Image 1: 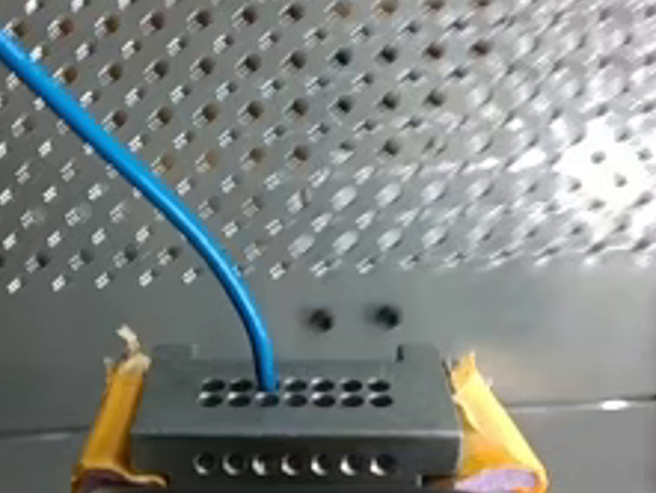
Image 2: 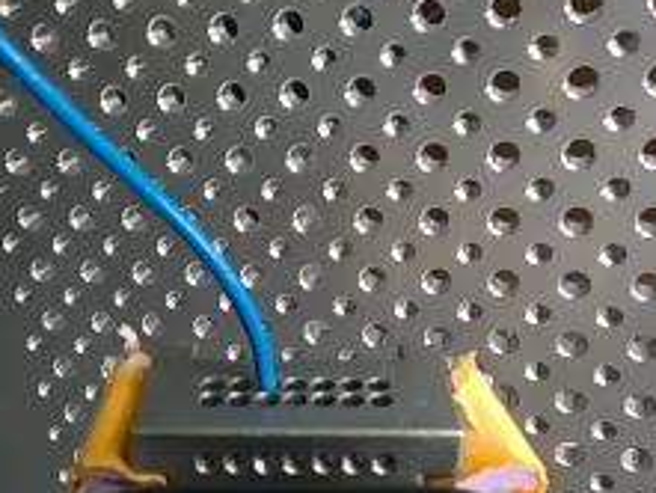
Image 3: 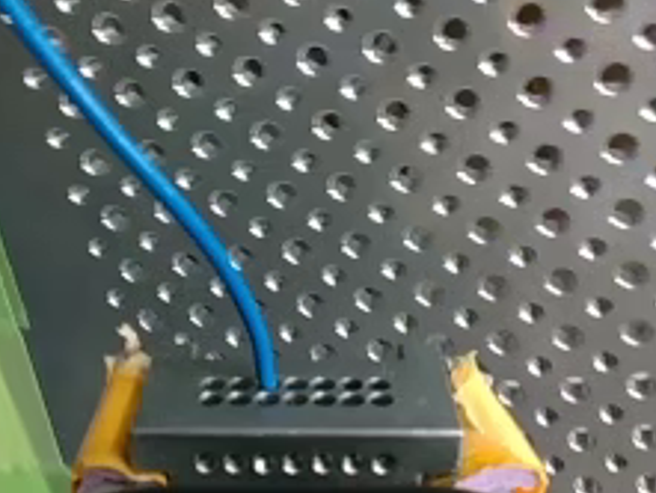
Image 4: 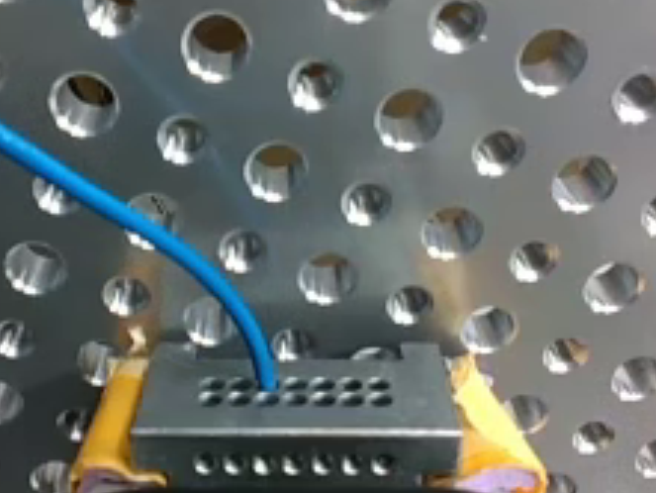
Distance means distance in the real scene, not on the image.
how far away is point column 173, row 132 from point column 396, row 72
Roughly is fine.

3 centimeters

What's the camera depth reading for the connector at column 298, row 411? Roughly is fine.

11 centimeters

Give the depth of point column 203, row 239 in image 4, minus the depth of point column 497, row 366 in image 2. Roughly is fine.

-15 centimeters

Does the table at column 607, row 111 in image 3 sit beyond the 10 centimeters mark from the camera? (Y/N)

Y

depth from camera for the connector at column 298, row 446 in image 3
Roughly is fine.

11 centimeters

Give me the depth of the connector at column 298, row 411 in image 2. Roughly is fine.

11 centimeters

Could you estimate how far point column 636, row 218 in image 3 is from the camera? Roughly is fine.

27 centimeters

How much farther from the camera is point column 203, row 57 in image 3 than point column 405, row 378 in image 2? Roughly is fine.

15 centimeters

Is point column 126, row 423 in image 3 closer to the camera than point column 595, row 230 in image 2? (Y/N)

Y

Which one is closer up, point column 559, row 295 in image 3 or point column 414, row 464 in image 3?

point column 414, row 464 in image 3

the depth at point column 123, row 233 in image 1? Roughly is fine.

40 centimeters

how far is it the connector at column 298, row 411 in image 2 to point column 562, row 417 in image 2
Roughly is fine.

20 centimeters

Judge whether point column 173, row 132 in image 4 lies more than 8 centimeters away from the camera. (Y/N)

Y

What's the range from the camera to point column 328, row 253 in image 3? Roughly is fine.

29 centimeters

